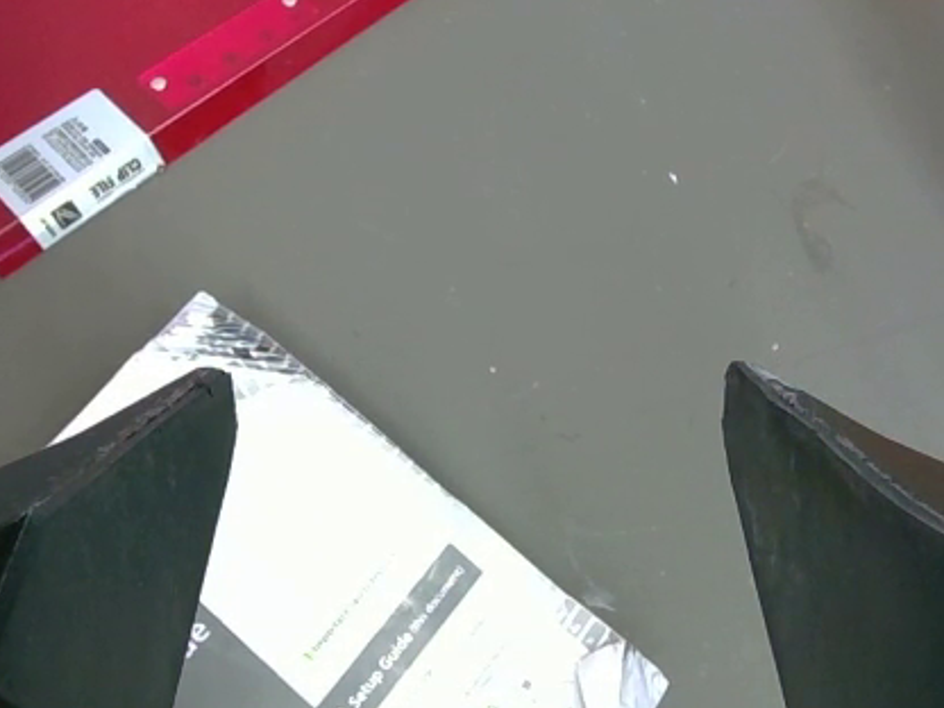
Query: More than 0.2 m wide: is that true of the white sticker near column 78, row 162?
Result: no
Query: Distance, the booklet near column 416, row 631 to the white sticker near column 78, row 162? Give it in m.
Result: approximately 0.265 m
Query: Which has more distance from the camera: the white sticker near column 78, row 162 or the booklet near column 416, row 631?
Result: the white sticker
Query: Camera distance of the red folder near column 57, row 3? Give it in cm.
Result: approximately 46.5 cm
